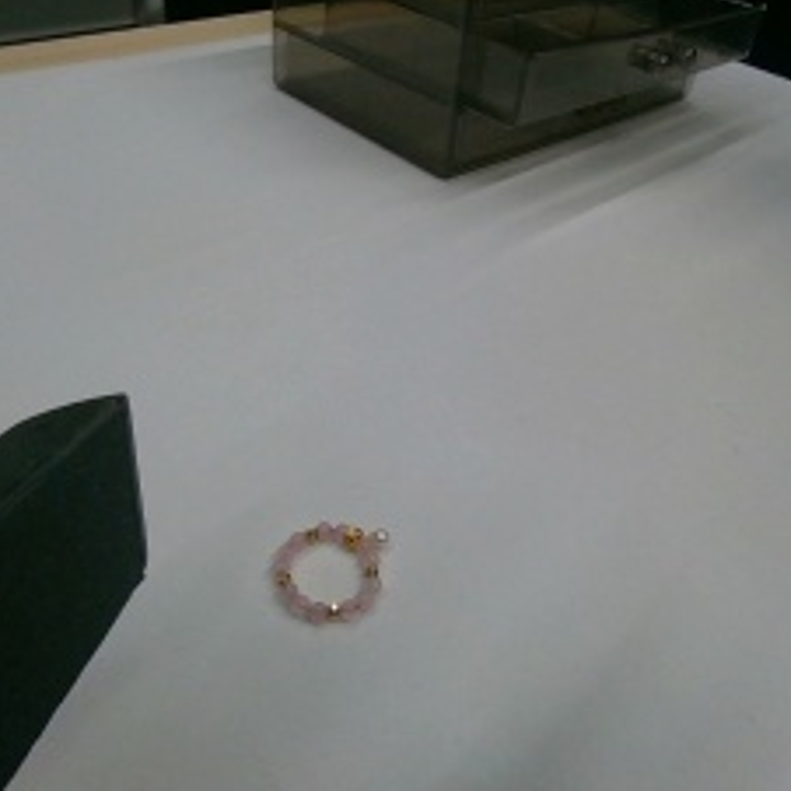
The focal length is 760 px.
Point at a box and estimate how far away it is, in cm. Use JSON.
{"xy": [474, 57], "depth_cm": 32.6}
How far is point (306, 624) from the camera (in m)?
0.178
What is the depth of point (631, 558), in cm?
20.7
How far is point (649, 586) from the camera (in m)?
0.201
